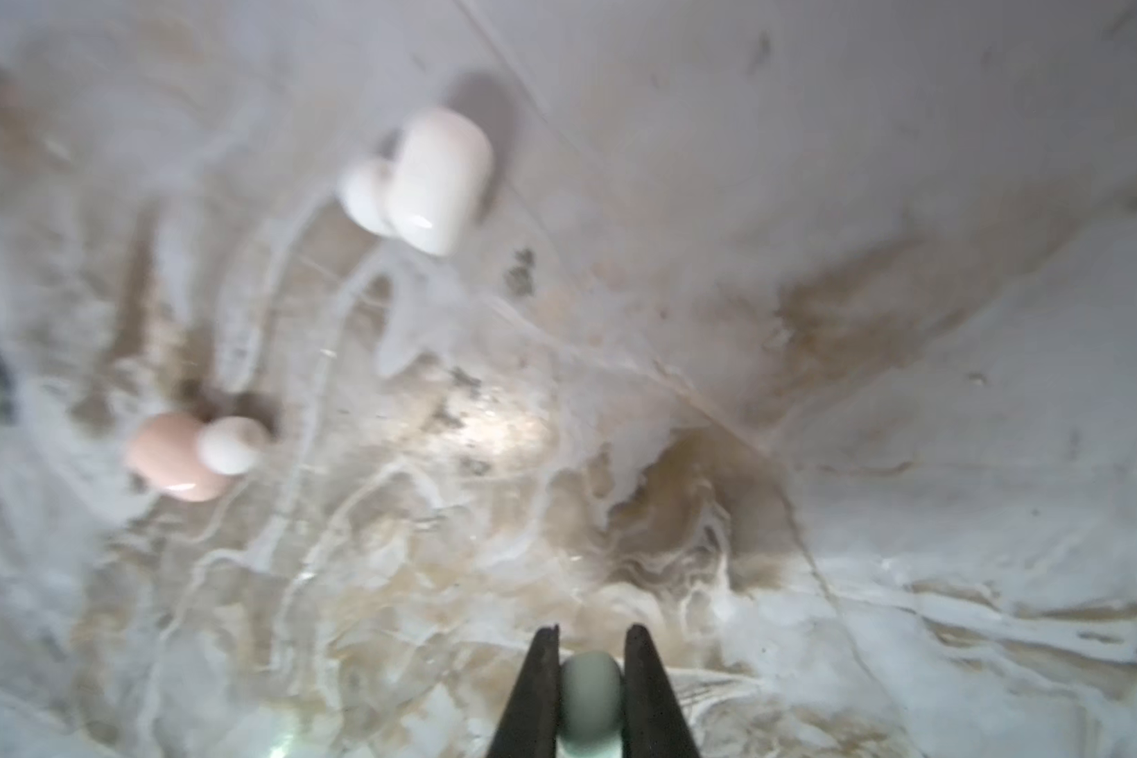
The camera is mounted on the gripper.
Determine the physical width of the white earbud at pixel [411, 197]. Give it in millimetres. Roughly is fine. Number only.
21

